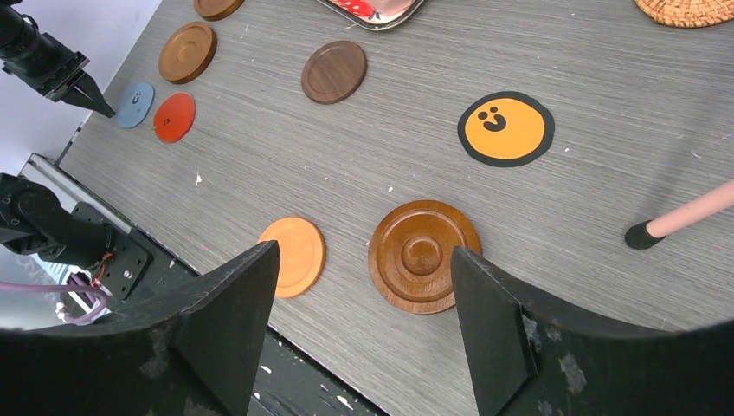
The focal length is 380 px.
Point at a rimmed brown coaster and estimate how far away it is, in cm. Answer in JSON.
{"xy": [424, 256], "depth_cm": 35.8}
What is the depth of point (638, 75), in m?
0.34
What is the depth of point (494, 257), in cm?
34.2
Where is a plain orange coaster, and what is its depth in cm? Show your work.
Location: (294, 256)
Edge pixels: (283, 217), (307, 291)
Size in pixels = sqrt((307 - 283)^2 + (291 - 217)^2) = 78 px
Actual size: about 9.0 cm
Distance from the camera = focal length * actual size / size in pixels = 380 * 9.0 / 78 = 43.8 cm
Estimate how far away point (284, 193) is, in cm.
44.9
